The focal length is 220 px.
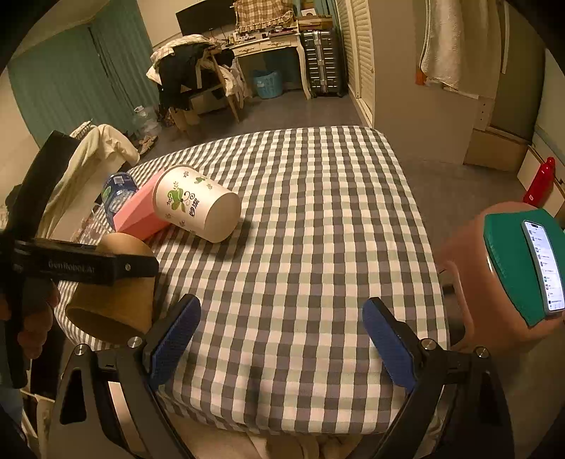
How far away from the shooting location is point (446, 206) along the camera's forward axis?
0.791 m

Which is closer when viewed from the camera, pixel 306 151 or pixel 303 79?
pixel 306 151

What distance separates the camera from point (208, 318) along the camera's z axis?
170 millimetres

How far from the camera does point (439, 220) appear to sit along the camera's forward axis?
760mm

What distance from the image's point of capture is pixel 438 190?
85.1 centimetres

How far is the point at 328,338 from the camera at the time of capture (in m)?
0.143

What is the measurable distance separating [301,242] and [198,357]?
136 mm

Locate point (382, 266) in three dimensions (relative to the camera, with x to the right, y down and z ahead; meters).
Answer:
(0.083, 0.024, 0.165)

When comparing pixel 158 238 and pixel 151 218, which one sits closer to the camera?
pixel 151 218

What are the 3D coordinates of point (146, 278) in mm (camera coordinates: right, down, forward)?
(-121, 37, 164)

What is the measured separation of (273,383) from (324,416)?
4.4cm

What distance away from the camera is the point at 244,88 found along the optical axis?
1.966 meters

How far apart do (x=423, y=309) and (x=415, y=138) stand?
1.108 meters

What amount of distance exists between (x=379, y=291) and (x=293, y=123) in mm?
1614

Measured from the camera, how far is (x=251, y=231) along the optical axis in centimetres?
21.8

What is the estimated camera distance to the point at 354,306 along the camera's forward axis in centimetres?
15.2

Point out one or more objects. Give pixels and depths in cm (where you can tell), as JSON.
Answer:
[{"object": "red bottle", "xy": [538, 182]}, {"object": "phone", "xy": [544, 266]}, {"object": "brown cup", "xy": [113, 300], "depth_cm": 12.7}]

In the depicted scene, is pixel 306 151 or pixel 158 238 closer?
pixel 158 238
